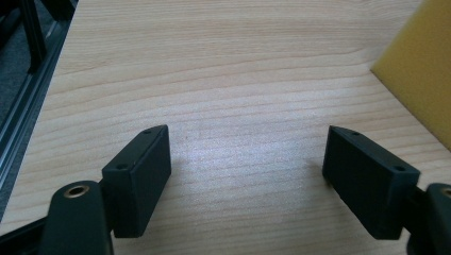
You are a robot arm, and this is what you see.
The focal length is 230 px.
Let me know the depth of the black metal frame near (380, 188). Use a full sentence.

The black metal frame near (380, 188) has a depth from the camera of 7.3 centimeters.

